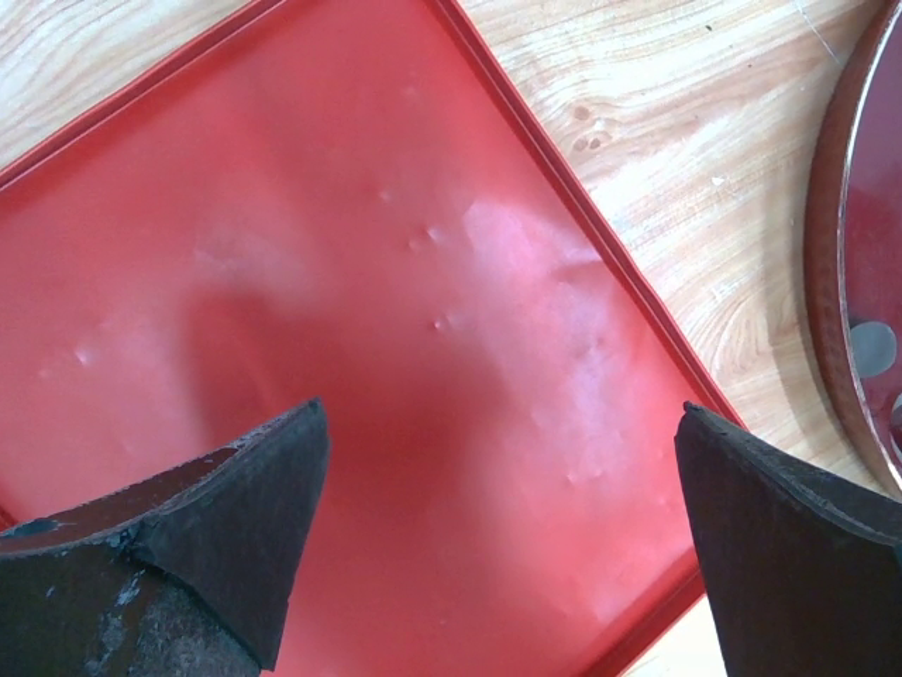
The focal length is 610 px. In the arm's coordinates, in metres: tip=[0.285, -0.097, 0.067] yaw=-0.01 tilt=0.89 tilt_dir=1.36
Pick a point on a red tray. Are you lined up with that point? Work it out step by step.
Red tray: pixel (307, 226)
Where the gripper would land if lowered vertically: (460, 390)
Offset right in the image ≈ -0.049 m
Offset up in the image ≈ 0.053 m
Image right, in the arm's axes = (cos(yaw), sin(yaw)) = (cos(-0.01), sin(-0.01)) = (1.000, -0.010)
Image up, in the arm's axes = (-sin(yaw), cos(yaw)) = (0.010, 1.000)
Move = offset right × image right + offset up × image up = -0.049 × (1.000, -0.010) + 0.053 × (0.010, 1.000) = (-0.048, 0.053) m
New position = tip + move = (0.285, -0.097) + (-0.048, 0.053) = (0.237, -0.044) m
Length of the move = √((-0.048)² + 0.053²) = 0.072 m
Lined up (within 0.02 m)? 0.072 ≥ 0.02, so no
